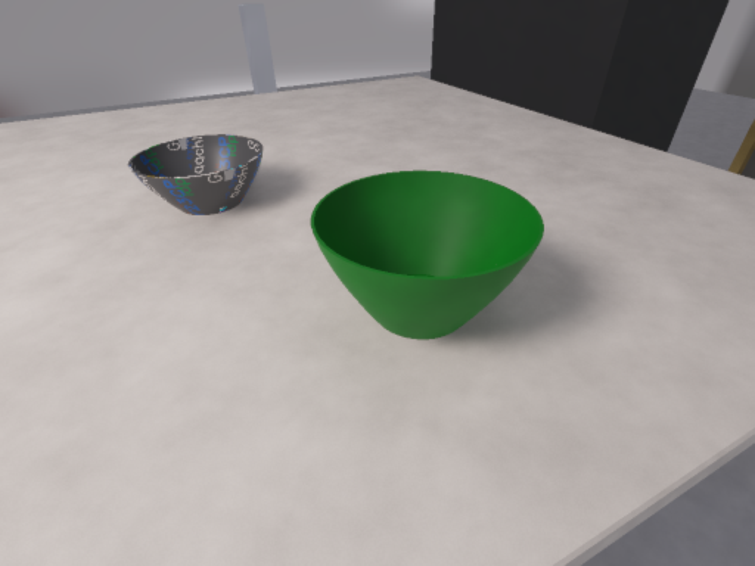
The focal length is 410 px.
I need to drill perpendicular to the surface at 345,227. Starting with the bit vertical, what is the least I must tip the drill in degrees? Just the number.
66
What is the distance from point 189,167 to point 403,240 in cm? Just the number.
31.1
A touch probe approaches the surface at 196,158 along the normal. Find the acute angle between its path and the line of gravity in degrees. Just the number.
60
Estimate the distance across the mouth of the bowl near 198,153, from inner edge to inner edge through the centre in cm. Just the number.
13.4
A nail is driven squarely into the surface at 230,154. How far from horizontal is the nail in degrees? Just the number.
29
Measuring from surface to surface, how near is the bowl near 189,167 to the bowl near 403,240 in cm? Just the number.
15.7
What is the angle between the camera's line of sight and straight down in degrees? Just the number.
53
